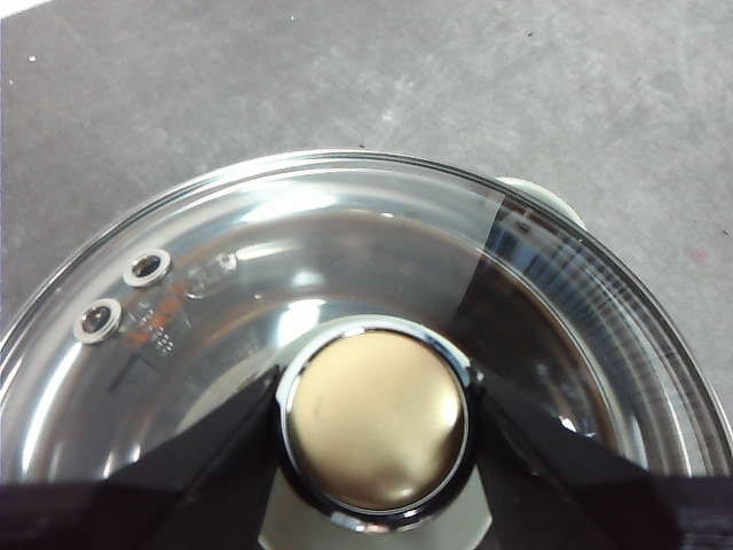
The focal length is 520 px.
Between pixel x=343, y=450 and pixel x=584, y=104, the one lying at greater depth is pixel x=584, y=104.
The distance between the lens and pixel x=318, y=156 is 20.4 cm.
Measured from the camera, the closer of pixel x=361, y=434 and pixel x=134, y=240 is pixel x=361, y=434.
The estimated distance from pixel x=134, y=240 to pixel x=546, y=348 is 15.2 cm.
Relative to the camera, pixel x=594, y=480 sits at a depth of 7.7 cm.
The estimated depth of pixel x=546, y=348 from the camera is 18.7 cm.
